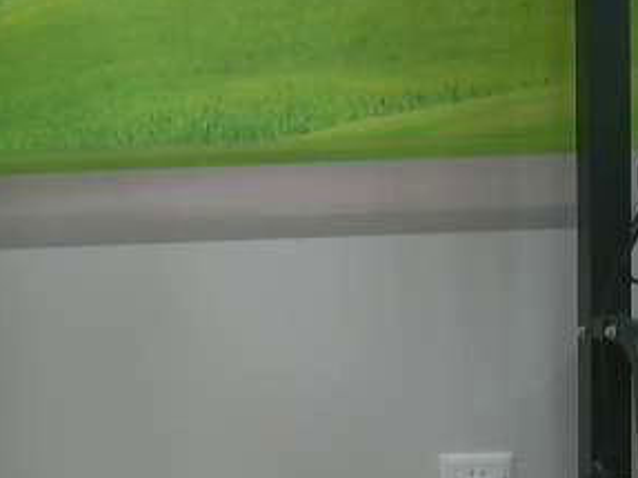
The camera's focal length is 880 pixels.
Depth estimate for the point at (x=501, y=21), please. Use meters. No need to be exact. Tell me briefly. I'd say 1.07 m.
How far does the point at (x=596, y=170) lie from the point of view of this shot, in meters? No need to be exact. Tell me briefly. Maybe 0.94 m.
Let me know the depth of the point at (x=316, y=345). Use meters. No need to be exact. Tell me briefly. 1.02 m, roughly.
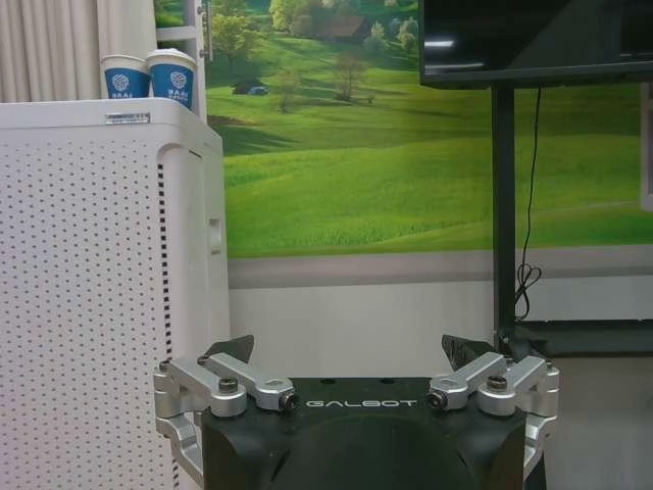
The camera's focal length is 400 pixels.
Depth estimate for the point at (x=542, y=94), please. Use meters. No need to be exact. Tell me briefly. I'd say 1.06 m.
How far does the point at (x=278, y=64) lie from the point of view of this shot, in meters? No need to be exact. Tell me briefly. Maybe 1.08 m.
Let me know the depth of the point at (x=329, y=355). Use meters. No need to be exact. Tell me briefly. 1.12 m, roughly.
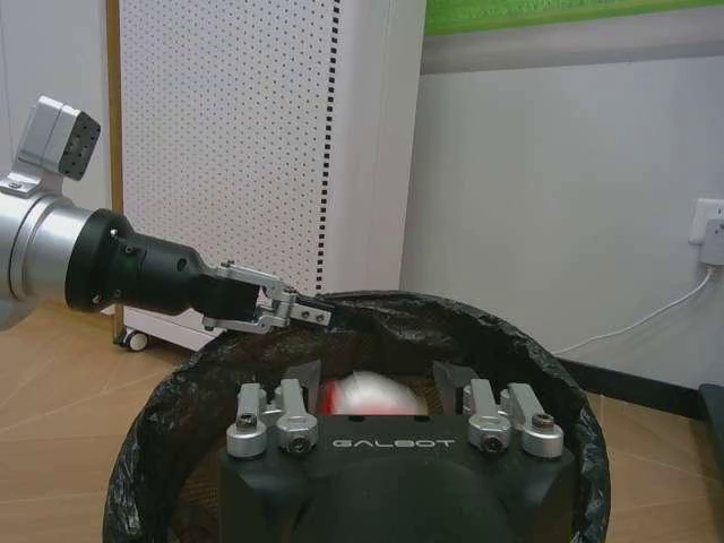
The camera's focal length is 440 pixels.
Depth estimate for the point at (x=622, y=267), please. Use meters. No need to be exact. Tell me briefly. I'd say 0.91 m.
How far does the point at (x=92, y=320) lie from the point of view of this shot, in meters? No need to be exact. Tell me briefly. Maybe 1.17 m.
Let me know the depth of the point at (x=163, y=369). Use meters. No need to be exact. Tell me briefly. 0.93 m, roughly.
